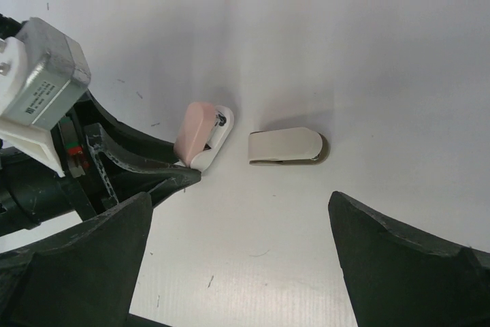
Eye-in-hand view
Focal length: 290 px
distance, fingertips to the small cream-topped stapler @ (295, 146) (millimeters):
84
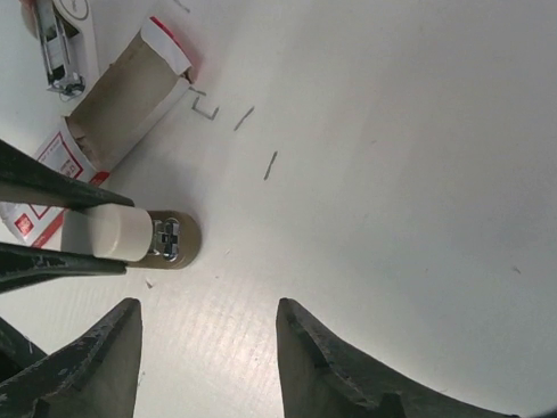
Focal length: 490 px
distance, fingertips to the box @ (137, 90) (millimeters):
138
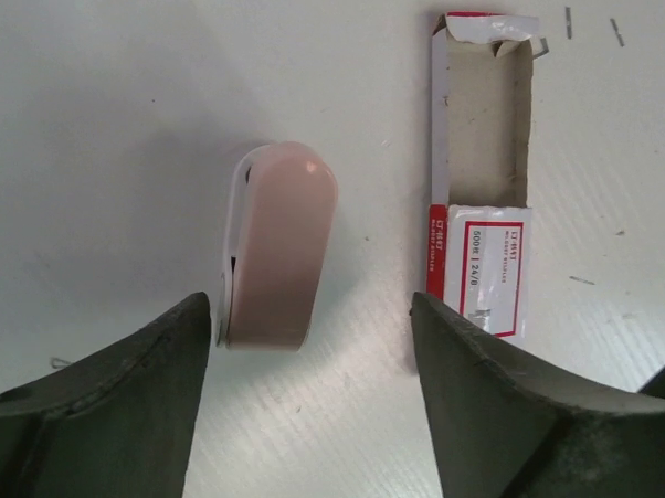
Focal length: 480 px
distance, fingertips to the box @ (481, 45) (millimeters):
115
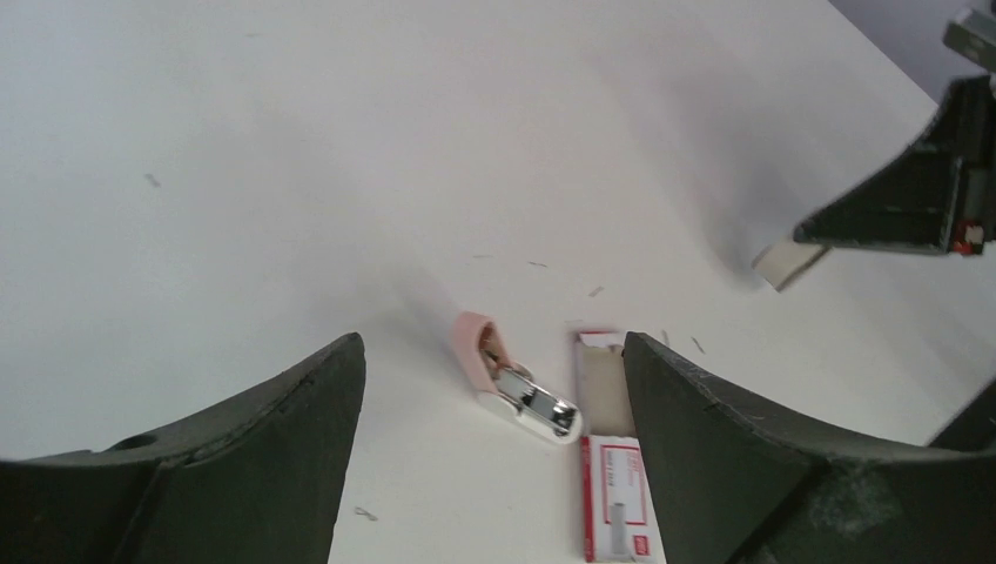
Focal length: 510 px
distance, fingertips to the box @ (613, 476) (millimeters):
180
